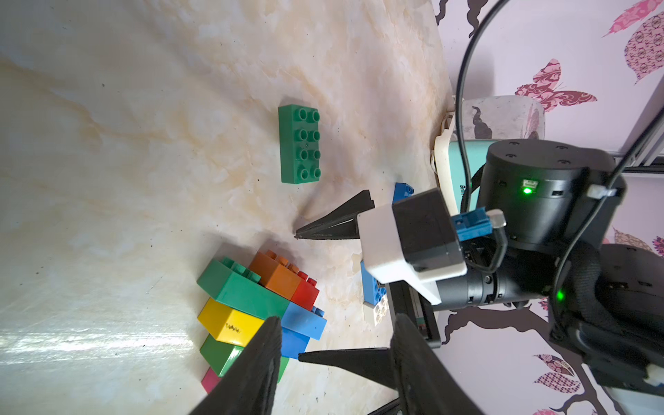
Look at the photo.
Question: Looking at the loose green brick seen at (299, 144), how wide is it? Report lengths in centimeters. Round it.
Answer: 4

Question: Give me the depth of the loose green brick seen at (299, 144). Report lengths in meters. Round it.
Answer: 0.20

